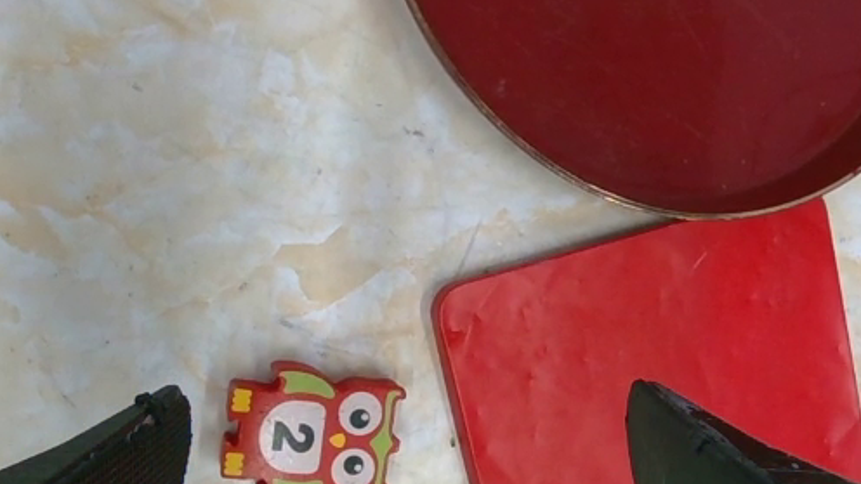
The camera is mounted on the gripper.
- How far laterally do the gripper fingers have to travel to be aligned with the red board at pixel (690, 306) in centimetres? Number only. Positive means right.
= 13.0
- What lateral offset do the fingertips have to make up to be aligned with the small red owl tile at pixel (311, 444) in centimetres? Number only. Count right as positive.
= -3.8
- Still short of the red board at pixel (690, 306) after the jaws advance 20 cm straight ahead?
= no
